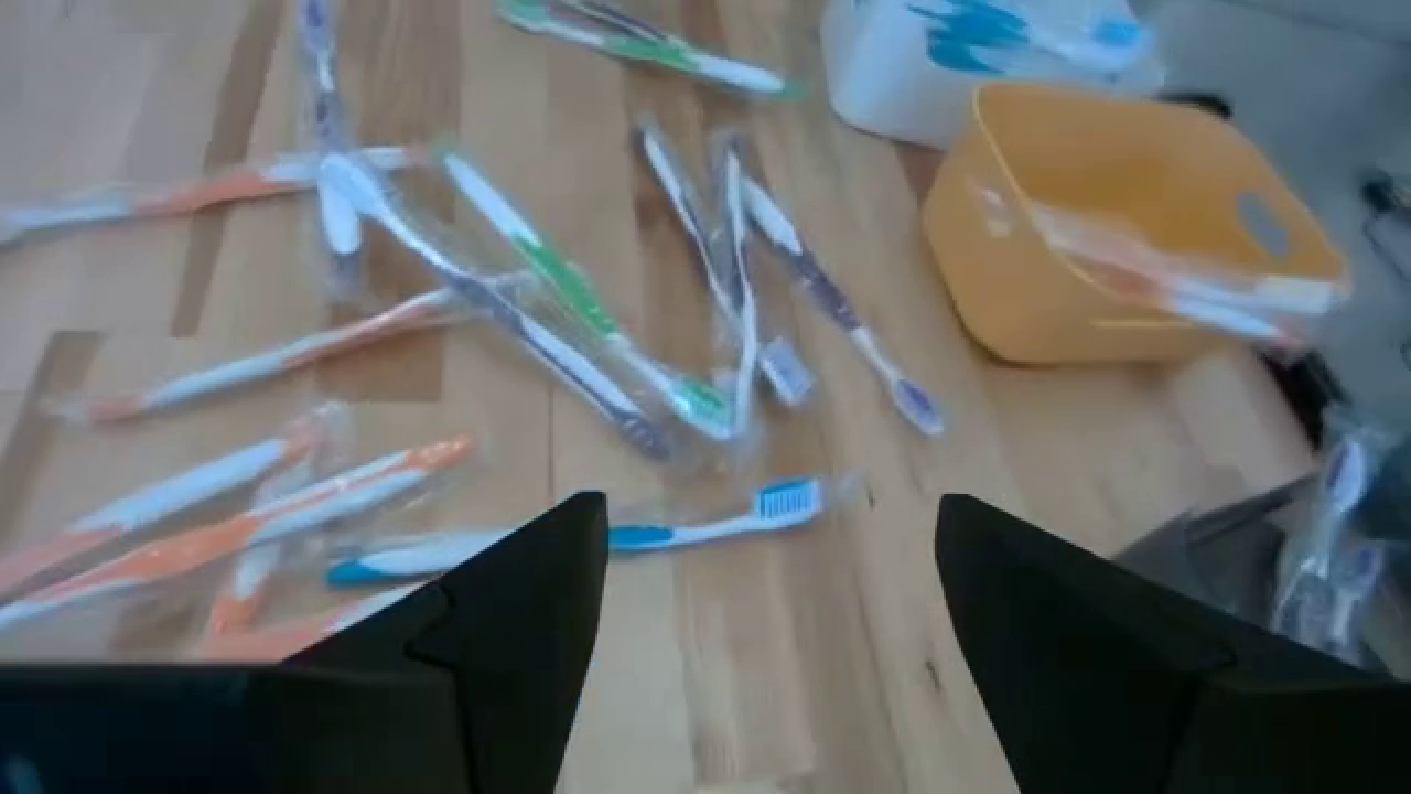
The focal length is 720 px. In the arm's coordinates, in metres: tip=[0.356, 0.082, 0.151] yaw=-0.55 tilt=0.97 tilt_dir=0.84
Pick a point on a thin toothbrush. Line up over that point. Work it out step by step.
Thin toothbrush: at (913, 400)
Going straight down, the gripper lands at: (610, 712)
Gap right in the image: about 0.131 m
Gap up in the image: about 0.142 m
Image right, in the arm's axes = (cos(yaw), sin(yaw)) = (cos(-0.55), sin(-0.55)) = (0.853, -0.523)
Image up, in the arm's axes = (-sin(yaw), cos(yaw)) = (0.523, 0.853)
Move = gap right * image right + gap up * image up = 0.131 * (0.853, -0.523) + 0.142 * (0.523, 0.853) = (0.186, 0.053) m
Goal = tip + move = (0.356, 0.082) + (0.186, 0.053) = (0.542, 0.135) m
Length of the move = sqrt(0.186^2 + 0.053^2) = 0.193 m
Already lined up (within 0.02 m)? 0.193 >= 0.02, so no
